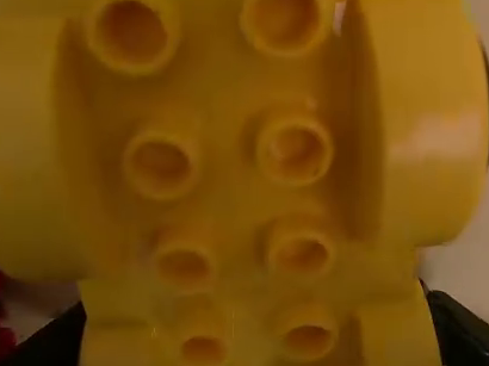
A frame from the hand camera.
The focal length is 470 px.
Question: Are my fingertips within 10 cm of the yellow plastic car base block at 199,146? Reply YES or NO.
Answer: YES

